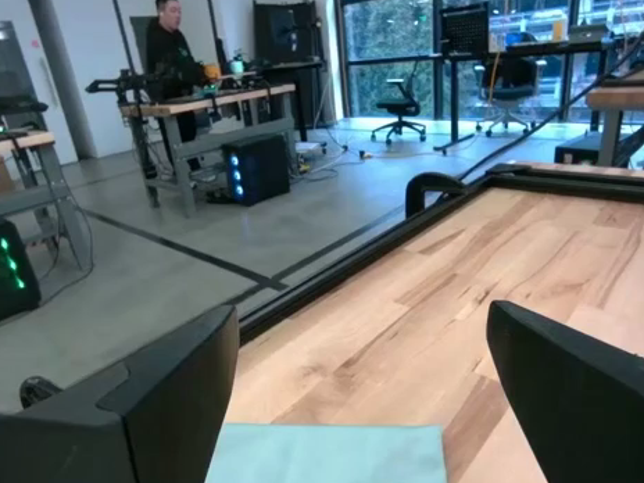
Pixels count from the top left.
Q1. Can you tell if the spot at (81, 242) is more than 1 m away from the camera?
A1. yes

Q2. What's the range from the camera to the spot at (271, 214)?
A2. 3.34 m

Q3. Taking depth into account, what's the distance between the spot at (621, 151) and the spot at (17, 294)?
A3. 2.94 m

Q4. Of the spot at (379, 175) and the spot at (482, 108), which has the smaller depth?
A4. the spot at (379, 175)

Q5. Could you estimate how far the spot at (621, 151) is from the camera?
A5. 1.85 m

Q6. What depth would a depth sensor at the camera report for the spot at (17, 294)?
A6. 2.32 m

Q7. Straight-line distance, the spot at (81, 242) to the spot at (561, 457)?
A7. 3.14 m

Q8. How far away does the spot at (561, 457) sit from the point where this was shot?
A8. 0.08 m

